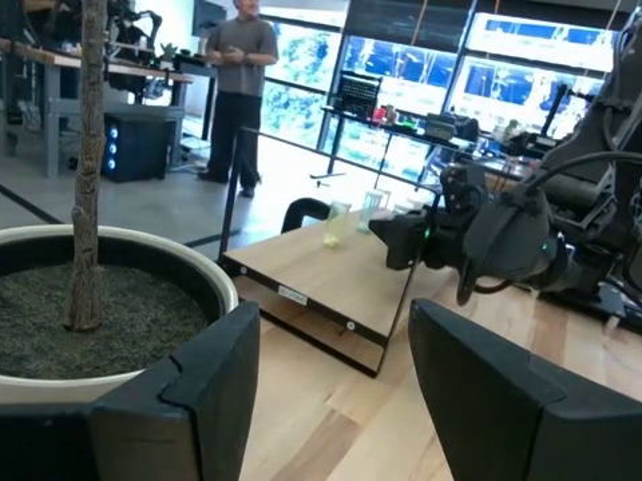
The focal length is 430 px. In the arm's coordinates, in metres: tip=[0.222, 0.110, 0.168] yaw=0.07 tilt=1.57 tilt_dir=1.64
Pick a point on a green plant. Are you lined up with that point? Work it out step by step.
Green plant: pixel (63, 307)
Where the gripper would land if lowered straight down: below the picture
Offset right in the picture ≈ -0.104 m
Offset up in the picture ≈ 0.075 m
Picture right, in the arm's axes = (cos(yaw), sin(yaw)) = (cos(0.07), sin(0.07)) = (0.998, 0.070)
Picture up, in the arm's axes = (-sin(yaw), cos(yaw)) = (-0.070, 0.998)
Move = offset right × picture right + offset up × picture up = -0.104 × (0.998, 0.070) + 0.075 × (-0.070, 0.998) = (-0.109, 0.068) m
New position = tip + move = (0.222, 0.110) + (-0.109, 0.068) = (0.113, 0.178) m
Length of the move = √((-0.109)² + 0.068²) = 0.128 m
Lined up (within 0.02 m)? 0.128 ≥ 0.02, so no
